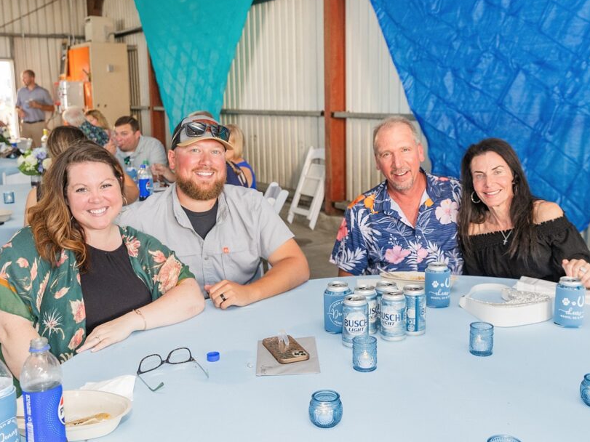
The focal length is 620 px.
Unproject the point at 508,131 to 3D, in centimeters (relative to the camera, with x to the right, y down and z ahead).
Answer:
(155, -65, 453)

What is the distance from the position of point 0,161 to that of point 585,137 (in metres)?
5.93

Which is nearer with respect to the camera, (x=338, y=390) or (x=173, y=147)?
(x=338, y=390)

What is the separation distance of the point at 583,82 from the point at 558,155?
500 mm

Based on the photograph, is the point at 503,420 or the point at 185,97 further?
the point at 185,97

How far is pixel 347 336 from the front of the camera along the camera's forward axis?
169 cm

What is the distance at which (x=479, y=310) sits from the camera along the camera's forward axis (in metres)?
1.90

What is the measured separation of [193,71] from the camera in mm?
7777

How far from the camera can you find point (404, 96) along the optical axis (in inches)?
239

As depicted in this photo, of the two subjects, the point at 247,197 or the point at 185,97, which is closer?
the point at 247,197

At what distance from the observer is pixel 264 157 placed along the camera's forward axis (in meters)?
8.41

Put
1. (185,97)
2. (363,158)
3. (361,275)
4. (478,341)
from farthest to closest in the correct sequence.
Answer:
1. (185,97)
2. (363,158)
3. (361,275)
4. (478,341)

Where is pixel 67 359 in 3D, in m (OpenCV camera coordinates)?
(-0.68, 0.42, 1.85)

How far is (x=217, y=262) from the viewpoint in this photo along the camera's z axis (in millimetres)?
2523

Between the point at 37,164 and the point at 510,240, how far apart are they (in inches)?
141

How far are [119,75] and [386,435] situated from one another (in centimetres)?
1142

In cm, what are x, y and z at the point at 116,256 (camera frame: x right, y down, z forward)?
(-58, 12, 202)

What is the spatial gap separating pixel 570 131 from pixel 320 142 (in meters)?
3.49

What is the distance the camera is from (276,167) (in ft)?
27.0

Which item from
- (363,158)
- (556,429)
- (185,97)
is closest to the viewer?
(556,429)

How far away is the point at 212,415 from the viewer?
133 cm

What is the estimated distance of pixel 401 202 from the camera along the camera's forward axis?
8.86 feet

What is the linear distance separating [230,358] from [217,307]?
1.44 ft
